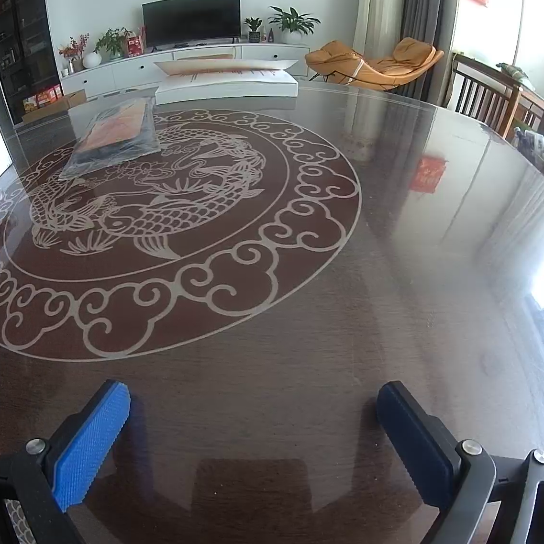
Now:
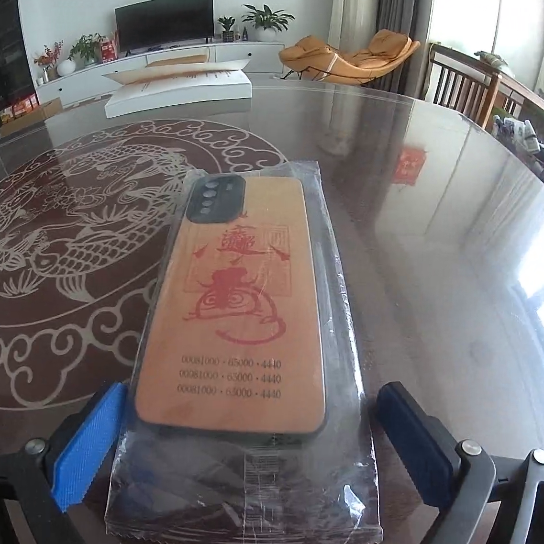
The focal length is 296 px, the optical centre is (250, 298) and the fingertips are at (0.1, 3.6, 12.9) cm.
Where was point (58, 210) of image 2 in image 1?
[123, 180]
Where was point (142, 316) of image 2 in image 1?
[234, 273]
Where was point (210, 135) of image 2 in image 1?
[267, 127]
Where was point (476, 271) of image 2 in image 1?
[489, 281]
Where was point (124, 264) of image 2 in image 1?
[207, 228]
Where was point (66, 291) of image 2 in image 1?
[147, 249]
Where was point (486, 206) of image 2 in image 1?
[503, 217]
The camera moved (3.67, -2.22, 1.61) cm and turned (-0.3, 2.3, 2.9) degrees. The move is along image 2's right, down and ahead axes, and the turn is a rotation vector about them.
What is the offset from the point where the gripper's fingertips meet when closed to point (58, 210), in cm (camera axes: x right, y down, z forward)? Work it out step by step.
Match in image 1: (123, 180)
Lens distortion: too large to triangulate
Depth by eye ≈ 19.3 cm
Right of the camera ≈ -15.4 cm
Down from the camera ≈ -7.1 cm
Offset = (right, down, depth) - fingertips = (-15.4, -7.1, 19.3) - (0.1, 3.6, 12.9) = (-15.5, -10.7, 6.4) cm
Between the fingers? no
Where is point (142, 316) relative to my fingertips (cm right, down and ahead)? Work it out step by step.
Match in image 1: (234, 273)
Lens distortion: small
With the camera's turn undone = (234, 273) rotated by (0.3, -2.3, -2.9) degrees = (221, 273)
Disparity in x = 221 - 142 = 79 px
Pixels from centre = 221 - 250 = -29 px
Depth = (focal length * move right - pixels from centre * move ahead) / disparity = (296 * 3.67 - (-29) * 1.61) / 79 = (1086.32 - (-46.69)) / 79 = 1133.01 / 79 = 14.3 cm
Right of the camera ≈ -5.5 cm
Down from the camera ≈ 1.0 cm
Offset = (right, down, depth) - fingertips = (-5.5, 1.0, 14.3) - (0.1, 3.6, 12.9) = (-5.6, -2.6, 1.4) cm
Between the fingers? no
